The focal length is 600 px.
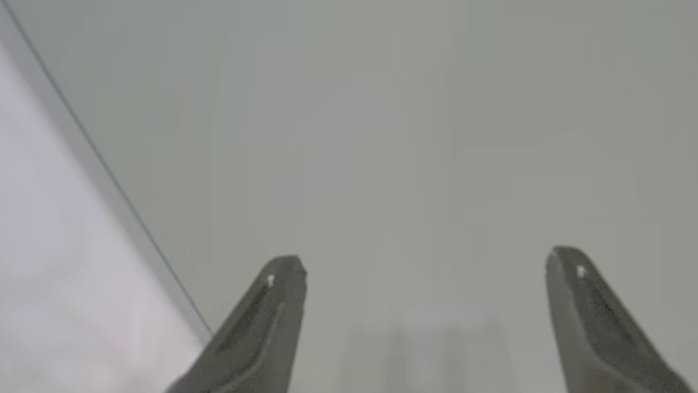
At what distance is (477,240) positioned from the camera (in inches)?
10.28

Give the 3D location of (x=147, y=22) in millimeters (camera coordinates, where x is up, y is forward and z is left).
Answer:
(60, 212, 69)

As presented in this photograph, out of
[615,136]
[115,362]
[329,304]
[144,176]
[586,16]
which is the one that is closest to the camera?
[586,16]

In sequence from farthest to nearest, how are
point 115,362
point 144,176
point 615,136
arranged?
point 115,362
point 144,176
point 615,136

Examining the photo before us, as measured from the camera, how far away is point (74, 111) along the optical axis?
24.0cm

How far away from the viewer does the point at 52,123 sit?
0.808 feet

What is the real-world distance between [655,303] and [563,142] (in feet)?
0.373

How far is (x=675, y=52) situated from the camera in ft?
0.640

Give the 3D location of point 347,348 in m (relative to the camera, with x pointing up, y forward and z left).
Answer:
(-0.082, 0.321, 0.001)

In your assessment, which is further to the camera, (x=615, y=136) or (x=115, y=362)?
(x=115, y=362)

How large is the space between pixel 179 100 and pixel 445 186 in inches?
4.28

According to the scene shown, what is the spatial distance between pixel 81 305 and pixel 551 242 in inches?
9.31

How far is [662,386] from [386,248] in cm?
19.8

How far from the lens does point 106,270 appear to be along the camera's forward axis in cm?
29.9

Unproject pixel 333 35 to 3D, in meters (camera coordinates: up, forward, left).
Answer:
(0.056, 0.206, 0.005)

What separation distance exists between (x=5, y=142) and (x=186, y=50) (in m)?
0.093

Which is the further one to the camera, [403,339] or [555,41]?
[403,339]

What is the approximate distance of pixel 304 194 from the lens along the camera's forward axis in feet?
0.835

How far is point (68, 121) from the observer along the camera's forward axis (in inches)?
9.63

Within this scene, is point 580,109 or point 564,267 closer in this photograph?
point 564,267

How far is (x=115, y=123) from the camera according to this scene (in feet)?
0.790

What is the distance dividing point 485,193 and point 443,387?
5.77 inches

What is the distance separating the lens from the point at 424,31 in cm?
20.2
